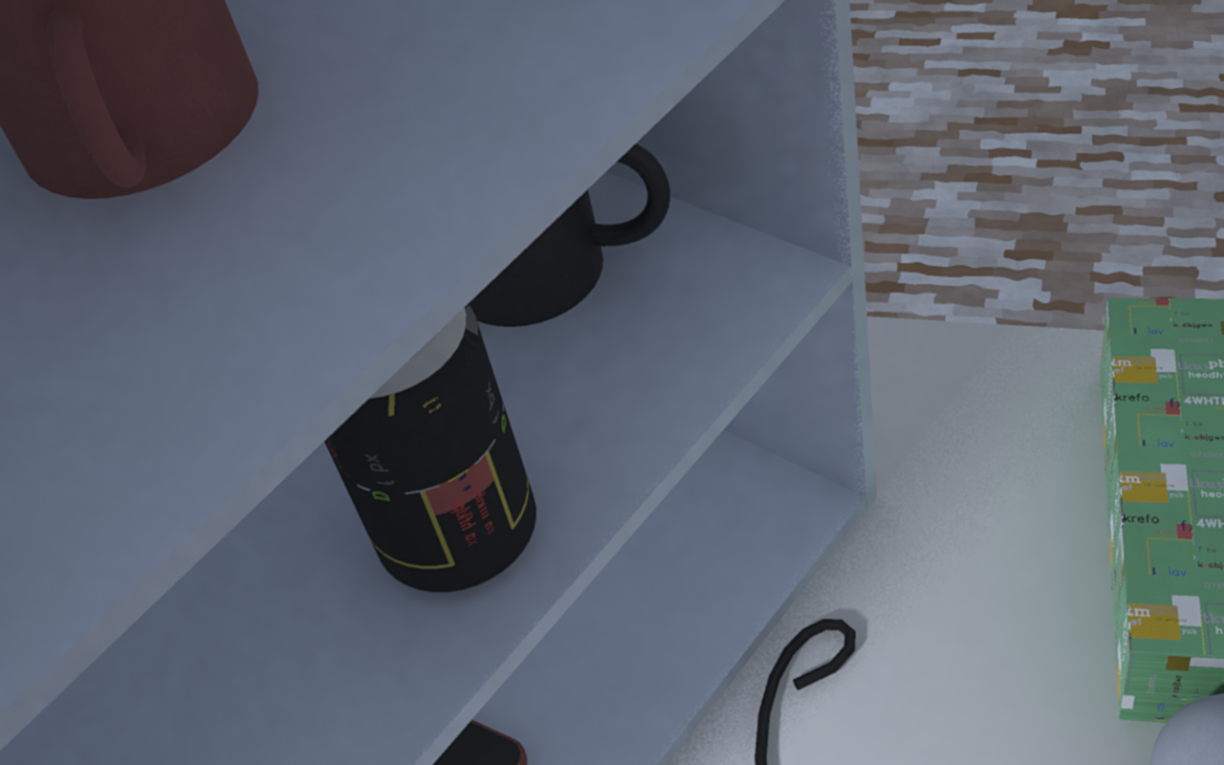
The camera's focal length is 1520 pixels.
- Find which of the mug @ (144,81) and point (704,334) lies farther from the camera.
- Point (704,334).
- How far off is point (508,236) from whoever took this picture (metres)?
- 0.456 meters.
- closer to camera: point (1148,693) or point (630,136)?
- Point (630,136).
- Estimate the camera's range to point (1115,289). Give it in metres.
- 2.106 meters.
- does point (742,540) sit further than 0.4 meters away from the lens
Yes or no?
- Yes.
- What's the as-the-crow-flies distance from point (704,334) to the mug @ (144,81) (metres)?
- 0.261 meters.
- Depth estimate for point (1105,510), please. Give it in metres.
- 0.757 meters.
